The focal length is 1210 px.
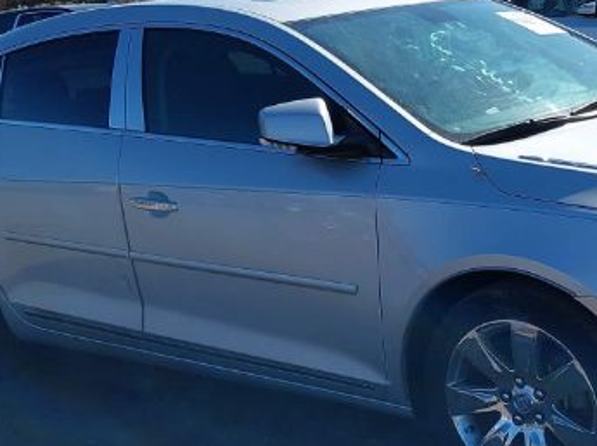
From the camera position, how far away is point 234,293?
4.74m

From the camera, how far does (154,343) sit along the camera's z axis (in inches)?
203

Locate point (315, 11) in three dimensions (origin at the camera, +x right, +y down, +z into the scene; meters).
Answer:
(0.08, -0.85, 4.97)

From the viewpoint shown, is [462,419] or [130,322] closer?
[462,419]

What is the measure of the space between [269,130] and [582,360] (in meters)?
1.37

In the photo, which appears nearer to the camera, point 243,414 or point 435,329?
point 435,329

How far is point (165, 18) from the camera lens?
17.0 ft

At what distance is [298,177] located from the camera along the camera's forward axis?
448 centimetres

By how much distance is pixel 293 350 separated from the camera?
4.59m

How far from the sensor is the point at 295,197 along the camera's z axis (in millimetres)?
4460

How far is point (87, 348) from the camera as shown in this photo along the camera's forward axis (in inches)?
218

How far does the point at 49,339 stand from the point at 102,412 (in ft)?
1.47

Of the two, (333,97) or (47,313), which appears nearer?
(333,97)

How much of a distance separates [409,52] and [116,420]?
2080 millimetres

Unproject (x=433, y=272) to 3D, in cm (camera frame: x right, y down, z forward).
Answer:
(45, 16, 404)

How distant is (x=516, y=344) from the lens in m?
3.91

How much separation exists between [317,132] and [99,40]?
1598 mm

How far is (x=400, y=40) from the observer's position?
191 inches

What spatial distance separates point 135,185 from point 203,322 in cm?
63

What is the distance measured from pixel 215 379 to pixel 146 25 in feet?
5.10

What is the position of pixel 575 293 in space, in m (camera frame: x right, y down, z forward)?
(0.86, 0.21, 3.68)
